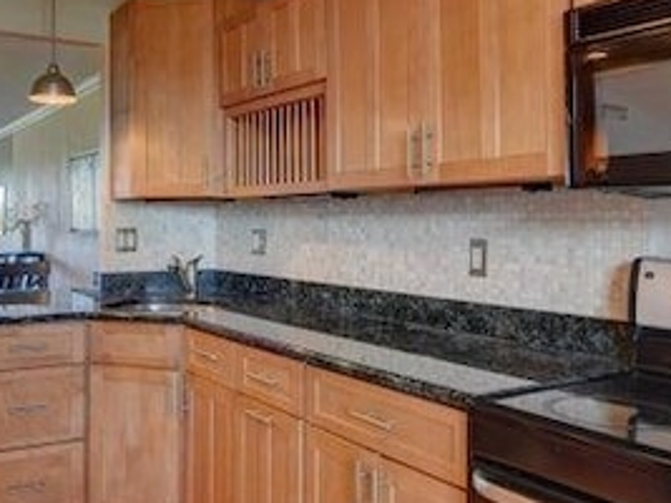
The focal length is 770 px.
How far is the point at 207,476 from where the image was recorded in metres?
2.74

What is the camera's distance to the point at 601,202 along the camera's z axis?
220cm

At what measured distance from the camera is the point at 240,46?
3077mm

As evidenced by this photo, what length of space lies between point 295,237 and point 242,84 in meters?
0.69

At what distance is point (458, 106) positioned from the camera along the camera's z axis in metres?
2.17

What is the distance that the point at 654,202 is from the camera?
2.08 metres

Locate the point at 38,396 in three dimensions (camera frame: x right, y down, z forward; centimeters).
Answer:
(-112, 55, 281)

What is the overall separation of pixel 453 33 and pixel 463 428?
1.06 meters

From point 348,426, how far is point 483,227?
0.82m

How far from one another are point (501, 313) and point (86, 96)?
448 centimetres

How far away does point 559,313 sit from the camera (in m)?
2.31

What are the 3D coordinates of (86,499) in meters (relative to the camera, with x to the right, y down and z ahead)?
(-0.96, 0.95, 2.92)

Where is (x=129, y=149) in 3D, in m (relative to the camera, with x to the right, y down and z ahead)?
(-0.92, -0.45, 3.31)

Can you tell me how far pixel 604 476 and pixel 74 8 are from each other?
3039mm

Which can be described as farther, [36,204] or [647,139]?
[36,204]

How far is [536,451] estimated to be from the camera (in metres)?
1.61

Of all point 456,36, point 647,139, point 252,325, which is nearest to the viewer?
point 647,139

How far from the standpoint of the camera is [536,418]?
162cm

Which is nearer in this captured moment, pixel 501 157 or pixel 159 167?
pixel 501 157

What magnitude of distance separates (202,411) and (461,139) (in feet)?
4.39

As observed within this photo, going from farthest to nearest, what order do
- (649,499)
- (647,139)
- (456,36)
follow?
(456,36) > (647,139) > (649,499)

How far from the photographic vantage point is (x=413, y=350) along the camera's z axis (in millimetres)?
2279

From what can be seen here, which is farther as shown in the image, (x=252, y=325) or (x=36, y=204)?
(x=36, y=204)
